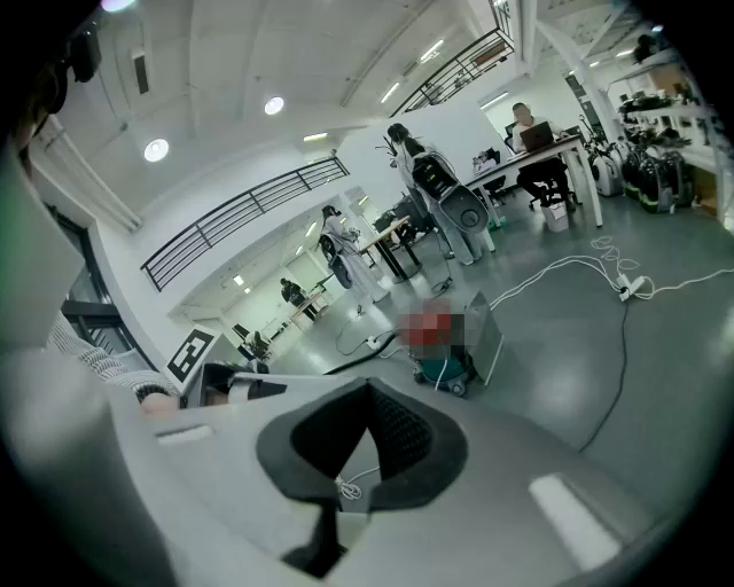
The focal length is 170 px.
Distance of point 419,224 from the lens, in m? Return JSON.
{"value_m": 3.804}
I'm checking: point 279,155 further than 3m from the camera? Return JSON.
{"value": true}
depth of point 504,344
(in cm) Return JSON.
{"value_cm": 80.0}
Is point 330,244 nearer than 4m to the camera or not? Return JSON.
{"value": true}
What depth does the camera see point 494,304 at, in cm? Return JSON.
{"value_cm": 106.5}
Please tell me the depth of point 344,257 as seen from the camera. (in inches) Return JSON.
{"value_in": 87.1}
